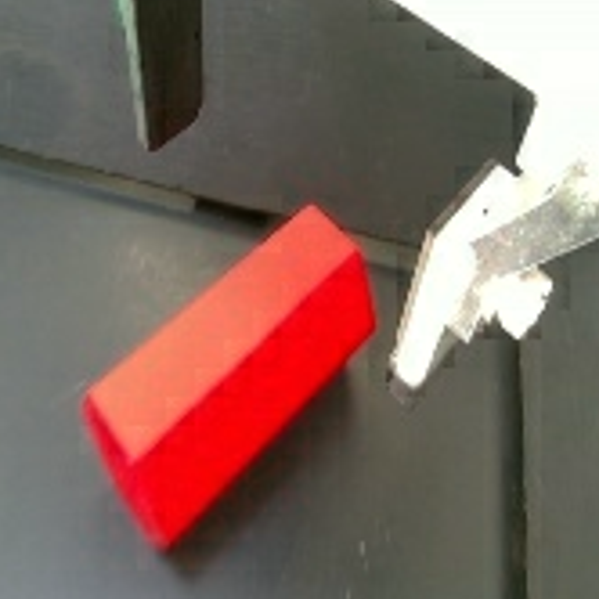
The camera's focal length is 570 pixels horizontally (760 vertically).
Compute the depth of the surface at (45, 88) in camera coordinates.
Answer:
27.6 centimetres
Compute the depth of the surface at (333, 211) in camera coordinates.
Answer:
26.7 centimetres
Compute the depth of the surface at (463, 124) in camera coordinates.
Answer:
25.8 centimetres
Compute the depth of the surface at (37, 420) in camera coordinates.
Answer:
21.2 centimetres
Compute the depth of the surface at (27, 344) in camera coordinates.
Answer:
23.0 centimetres
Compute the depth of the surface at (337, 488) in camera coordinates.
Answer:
20.9 centimetres
